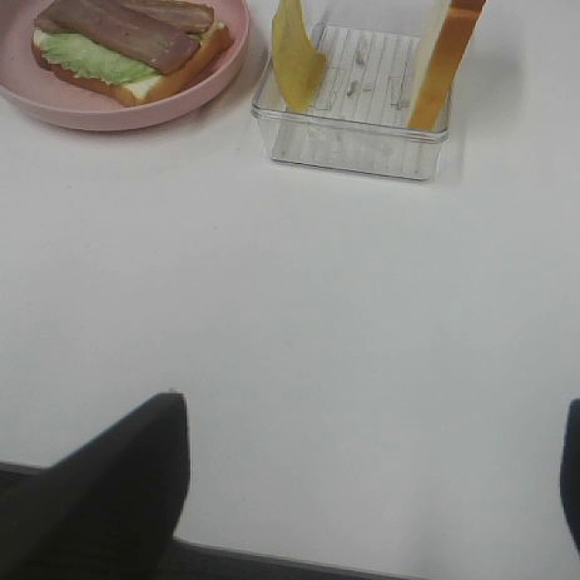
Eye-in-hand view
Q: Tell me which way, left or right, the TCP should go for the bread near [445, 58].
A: Right.
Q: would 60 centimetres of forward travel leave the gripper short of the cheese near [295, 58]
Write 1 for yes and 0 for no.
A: 0
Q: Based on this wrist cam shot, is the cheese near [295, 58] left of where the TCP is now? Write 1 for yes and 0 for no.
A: 1
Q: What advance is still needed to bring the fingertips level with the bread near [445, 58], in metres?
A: About 0.335 metres, forward only.
